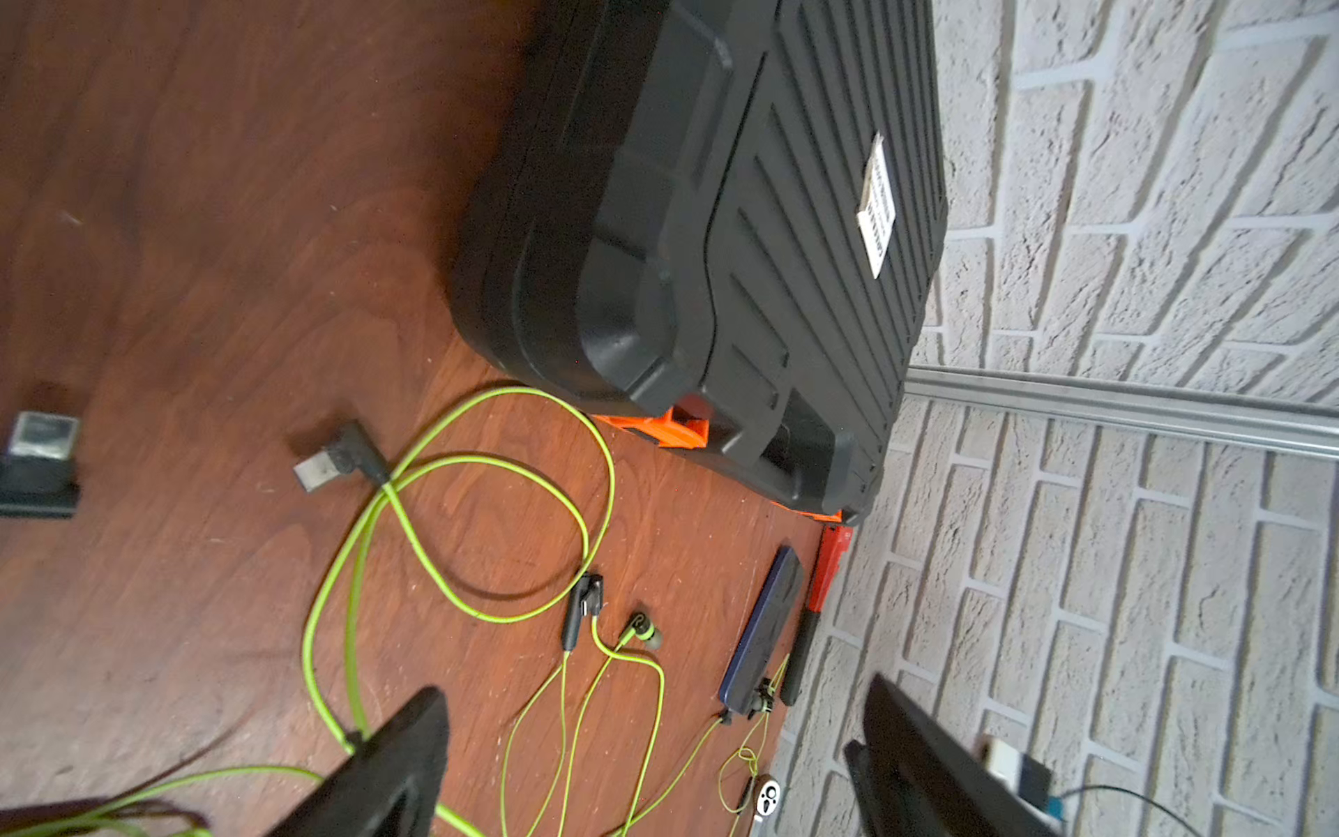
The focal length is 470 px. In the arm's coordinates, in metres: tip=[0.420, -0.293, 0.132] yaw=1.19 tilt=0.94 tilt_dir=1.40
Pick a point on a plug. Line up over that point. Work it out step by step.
Plug: pixel (351, 455)
Going straight down, the gripper lands at: (411, 536)
Gap right in the picture: about -0.012 m
Gap up in the picture: about 0.030 m
Picture right, in the arm's axes = (cos(yaw), sin(yaw)) = (cos(1.19), sin(1.19)) = (0.372, 0.928)
Picture up, in the arm's axes = (-sin(yaw), cos(yaw)) = (-0.928, 0.372)
Move = gap right * picture right + gap up * picture up = -0.012 * (0.372, 0.928) + 0.030 * (-0.928, 0.372) = (-0.032, 0.000) m
New position = tip + move = (0.420, -0.293) + (-0.032, 0.000) = (0.388, -0.293) m
Distance to move = sqrt((-0.032)^2 + 0.000^2) = 0.032 m
Lined up before moving (within 0.02 m)? 0.032 >= 0.02, so no
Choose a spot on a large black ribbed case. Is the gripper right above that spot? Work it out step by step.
Large black ribbed case: pixel (662, 277)
Going straight down, the gripper lands at: (411, 536)
Gap right in the picture: about 0.043 m
Gap up in the picture: about 0.076 m
Picture right, in the arm's axes = (cos(yaw), sin(yaw)) = (cos(1.19), sin(1.19)) = (0.372, 0.928)
Picture up, in the arm's axes = (-sin(yaw), cos(yaw)) = (-0.928, 0.372)
Move = gap right * picture right + gap up * picture up = 0.043 * (0.372, 0.928) + 0.076 * (-0.928, 0.372) = (-0.055, 0.068) m
New position = tip + move = (0.420, -0.293) + (-0.055, 0.068) = (0.365, -0.225) m
Distance to move = sqrt((-0.055)^2 + 0.068^2) = 0.087 m
Lined up (within 0.02 m)? 0.087 >= 0.02, so no
